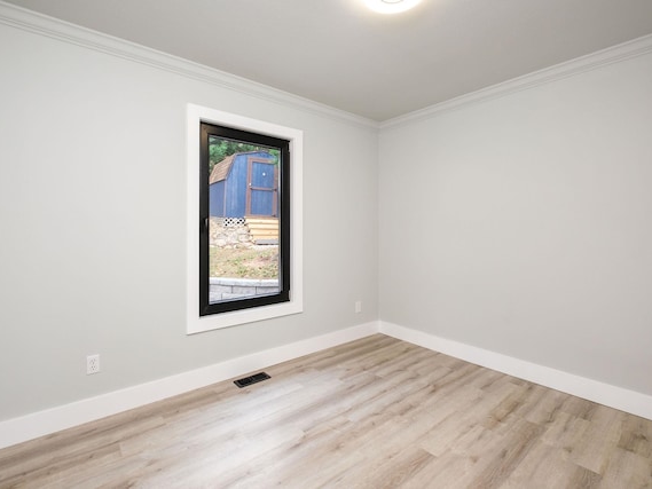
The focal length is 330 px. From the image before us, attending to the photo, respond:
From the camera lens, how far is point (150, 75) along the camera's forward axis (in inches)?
92.7

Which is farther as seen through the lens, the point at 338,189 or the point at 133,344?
the point at 338,189

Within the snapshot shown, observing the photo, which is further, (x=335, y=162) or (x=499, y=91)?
(x=335, y=162)

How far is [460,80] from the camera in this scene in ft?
9.30

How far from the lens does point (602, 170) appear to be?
2.45 m

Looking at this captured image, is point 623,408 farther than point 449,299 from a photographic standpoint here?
No

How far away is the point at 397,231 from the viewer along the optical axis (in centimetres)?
384

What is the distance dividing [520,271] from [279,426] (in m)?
2.30

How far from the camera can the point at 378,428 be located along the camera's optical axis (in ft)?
6.83

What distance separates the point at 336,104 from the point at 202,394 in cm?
290

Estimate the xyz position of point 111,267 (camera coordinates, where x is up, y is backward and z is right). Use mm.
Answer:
(-156, -2198, -1453)

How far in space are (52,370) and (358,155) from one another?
129 inches

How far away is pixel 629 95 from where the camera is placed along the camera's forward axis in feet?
7.67

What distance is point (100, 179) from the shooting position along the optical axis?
2.15m

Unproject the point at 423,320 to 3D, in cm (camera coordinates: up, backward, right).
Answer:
(-82, -359, 105)

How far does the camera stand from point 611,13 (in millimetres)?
1959

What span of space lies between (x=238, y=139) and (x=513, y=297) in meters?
2.76

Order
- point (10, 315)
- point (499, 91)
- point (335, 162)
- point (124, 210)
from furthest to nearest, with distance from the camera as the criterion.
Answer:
point (335, 162) > point (499, 91) > point (124, 210) > point (10, 315)

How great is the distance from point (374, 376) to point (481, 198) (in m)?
1.89

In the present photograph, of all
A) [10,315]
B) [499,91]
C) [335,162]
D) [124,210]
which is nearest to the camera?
[10,315]

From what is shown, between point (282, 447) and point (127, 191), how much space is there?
1.94 m

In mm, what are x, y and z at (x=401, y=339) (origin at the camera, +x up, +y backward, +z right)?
(-1077, -3760, 852)

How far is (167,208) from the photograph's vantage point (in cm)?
244
